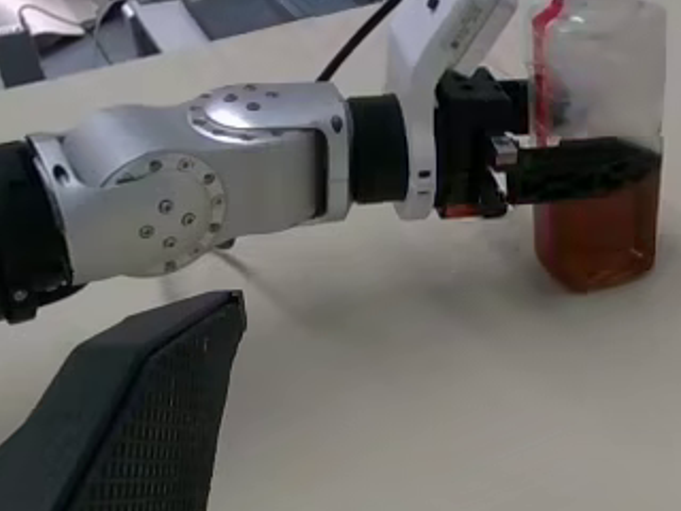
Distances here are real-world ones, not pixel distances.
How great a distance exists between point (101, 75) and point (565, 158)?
0.47 m

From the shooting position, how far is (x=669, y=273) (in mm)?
393

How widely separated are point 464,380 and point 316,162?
0.11 meters

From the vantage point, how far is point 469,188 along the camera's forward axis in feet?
1.17

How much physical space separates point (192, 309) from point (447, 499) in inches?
9.59

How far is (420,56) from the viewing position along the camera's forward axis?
321 mm

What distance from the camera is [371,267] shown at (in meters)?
0.43

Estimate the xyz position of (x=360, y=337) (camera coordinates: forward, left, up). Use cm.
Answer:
(38.9, -1.0, -3.8)

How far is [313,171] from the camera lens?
0.34m

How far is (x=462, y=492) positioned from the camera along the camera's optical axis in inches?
12.43

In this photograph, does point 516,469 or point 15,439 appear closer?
point 15,439

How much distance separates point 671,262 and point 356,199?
0.16 metres

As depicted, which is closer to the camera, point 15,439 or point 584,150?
point 15,439

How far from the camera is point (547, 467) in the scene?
31.9 cm

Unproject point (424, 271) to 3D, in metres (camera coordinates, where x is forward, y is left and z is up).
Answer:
(0.419, -0.043, -0.008)

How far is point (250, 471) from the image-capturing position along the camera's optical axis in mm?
337

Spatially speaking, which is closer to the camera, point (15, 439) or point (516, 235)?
point (15, 439)

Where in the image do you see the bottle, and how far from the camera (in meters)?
(594, 113), 0.341 meters
